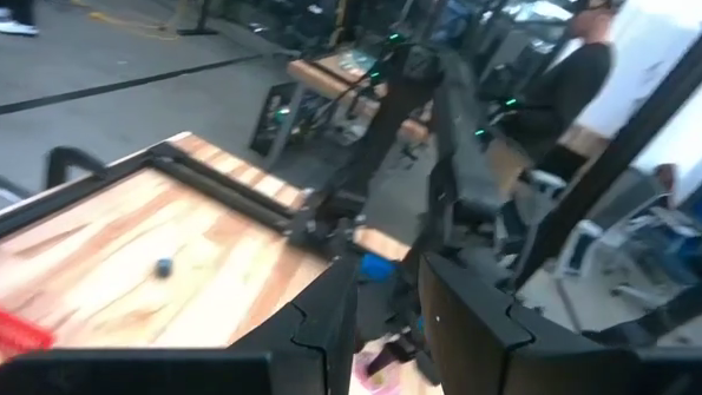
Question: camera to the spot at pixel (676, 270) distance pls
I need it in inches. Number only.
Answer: 129

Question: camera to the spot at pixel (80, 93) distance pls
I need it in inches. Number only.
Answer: 100

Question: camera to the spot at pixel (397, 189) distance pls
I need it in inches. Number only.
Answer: 132

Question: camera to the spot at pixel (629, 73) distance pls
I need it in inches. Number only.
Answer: 163

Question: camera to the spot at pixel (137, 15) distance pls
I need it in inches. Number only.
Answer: 171

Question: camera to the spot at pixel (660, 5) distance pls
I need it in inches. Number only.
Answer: 148

